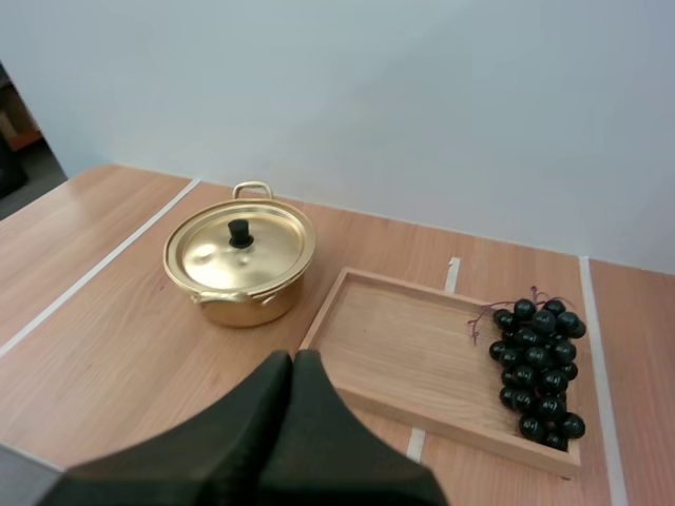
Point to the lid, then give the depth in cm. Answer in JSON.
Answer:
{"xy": [271, 255], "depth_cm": 44.9}

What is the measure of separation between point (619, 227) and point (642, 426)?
247 millimetres

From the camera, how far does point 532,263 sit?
544mm

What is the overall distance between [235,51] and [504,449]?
54.6 cm

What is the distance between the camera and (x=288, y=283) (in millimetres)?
422

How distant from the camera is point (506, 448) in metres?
0.345

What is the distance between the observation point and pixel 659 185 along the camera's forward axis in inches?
18.19

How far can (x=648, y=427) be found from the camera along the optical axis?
0.374m

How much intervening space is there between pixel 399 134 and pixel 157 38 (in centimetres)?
35.6

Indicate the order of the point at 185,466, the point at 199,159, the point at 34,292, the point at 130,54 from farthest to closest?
the point at 199,159, the point at 130,54, the point at 34,292, the point at 185,466

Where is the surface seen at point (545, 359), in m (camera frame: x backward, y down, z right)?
(-0.361, 0.092, 0.183)

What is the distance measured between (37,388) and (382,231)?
44.5 centimetres

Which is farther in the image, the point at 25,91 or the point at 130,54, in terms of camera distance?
the point at 25,91

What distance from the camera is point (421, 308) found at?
18.64 inches

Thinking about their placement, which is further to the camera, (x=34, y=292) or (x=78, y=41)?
(x=78, y=41)

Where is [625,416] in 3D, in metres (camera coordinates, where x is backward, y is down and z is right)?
(-0.381, 0.151, 0.269)

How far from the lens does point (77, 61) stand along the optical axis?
0.625m

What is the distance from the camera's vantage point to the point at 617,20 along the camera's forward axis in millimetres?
383
